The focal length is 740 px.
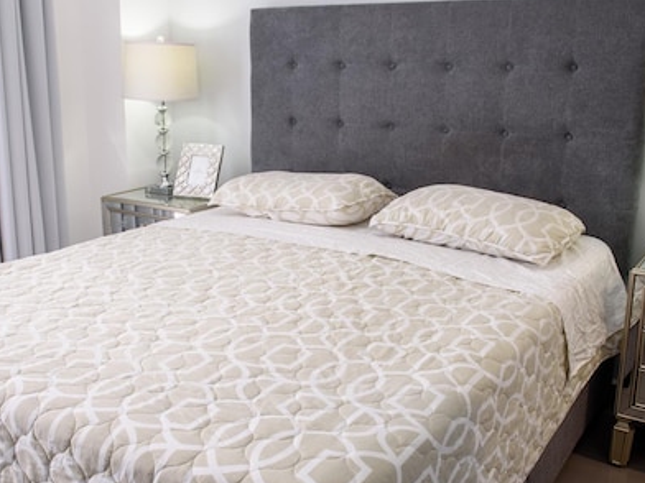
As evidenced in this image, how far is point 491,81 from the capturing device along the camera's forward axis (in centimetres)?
273

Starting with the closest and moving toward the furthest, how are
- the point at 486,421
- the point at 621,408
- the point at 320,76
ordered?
1. the point at 486,421
2. the point at 621,408
3. the point at 320,76

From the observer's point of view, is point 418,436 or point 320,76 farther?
point 320,76

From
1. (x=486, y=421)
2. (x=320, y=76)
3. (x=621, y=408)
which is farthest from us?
(x=320, y=76)

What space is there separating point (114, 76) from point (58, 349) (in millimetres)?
2096

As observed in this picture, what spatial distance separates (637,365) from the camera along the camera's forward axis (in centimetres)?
232

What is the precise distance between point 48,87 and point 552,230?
2.18m

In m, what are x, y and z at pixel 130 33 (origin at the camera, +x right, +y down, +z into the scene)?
(-0.89, -0.96, 3.37)

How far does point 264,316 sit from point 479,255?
87 centimetres

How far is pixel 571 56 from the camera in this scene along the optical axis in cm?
260

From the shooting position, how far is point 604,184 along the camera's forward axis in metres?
2.60

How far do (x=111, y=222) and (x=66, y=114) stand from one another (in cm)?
55

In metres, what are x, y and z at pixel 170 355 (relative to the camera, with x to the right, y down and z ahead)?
(-0.33, 0.24, 1.56)

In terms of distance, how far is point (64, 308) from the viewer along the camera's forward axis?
1853mm

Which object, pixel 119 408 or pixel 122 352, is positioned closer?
pixel 119 408

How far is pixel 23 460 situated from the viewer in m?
1.32

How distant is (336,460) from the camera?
3.87 ft

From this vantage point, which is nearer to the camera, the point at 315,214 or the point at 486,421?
the point at 486,421

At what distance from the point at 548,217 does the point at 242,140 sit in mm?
1612

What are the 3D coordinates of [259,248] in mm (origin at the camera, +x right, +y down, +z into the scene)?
(-214, 25, 2473)

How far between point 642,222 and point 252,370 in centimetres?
178

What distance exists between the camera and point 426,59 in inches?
112

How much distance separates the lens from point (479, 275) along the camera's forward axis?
218 centimetres
